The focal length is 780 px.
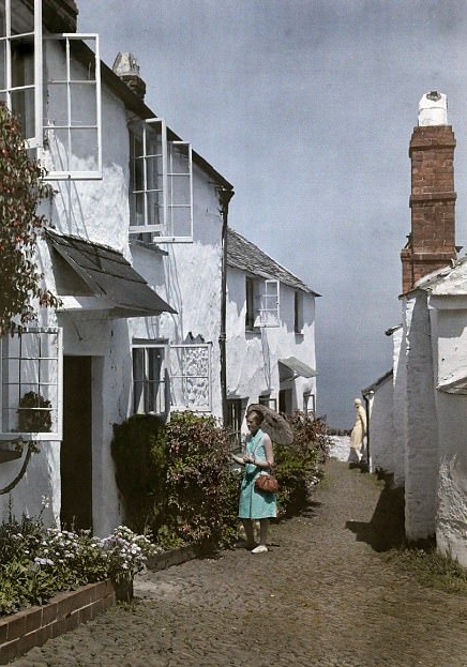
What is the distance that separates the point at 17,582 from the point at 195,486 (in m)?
3.46

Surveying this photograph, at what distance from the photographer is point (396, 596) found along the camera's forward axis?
314 inches

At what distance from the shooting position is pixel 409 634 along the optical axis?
22.0 feet

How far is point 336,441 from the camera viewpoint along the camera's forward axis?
24754 mm

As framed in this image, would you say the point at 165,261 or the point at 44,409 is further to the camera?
the point at 165,261

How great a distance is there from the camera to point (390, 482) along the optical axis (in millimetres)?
17736

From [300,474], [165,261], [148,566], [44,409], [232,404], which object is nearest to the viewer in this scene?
[44,409]

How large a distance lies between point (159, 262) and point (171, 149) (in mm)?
1755

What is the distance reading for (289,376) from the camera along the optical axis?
73.7ft

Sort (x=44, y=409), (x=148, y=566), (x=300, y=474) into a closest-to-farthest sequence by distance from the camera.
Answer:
(x=44, y=409) → (x=148, y=566) → (x=300, y=474)

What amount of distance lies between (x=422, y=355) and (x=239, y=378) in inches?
264

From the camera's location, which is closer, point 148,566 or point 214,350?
point 148,566

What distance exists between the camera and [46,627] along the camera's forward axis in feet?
19.4

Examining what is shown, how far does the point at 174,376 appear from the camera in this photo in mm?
10938

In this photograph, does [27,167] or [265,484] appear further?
[265,484]

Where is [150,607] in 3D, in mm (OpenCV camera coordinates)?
(-771, 2547, 7200)

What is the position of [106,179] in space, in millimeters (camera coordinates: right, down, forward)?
(-1491, -1812, 9164)

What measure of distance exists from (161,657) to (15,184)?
12.0 ft

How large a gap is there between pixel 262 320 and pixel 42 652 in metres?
13.5

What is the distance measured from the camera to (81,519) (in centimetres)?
915

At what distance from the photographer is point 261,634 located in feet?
21.6

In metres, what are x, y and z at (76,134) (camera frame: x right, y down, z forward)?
(-1.68, -2.13, 8.36)

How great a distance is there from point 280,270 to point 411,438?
13741 mm
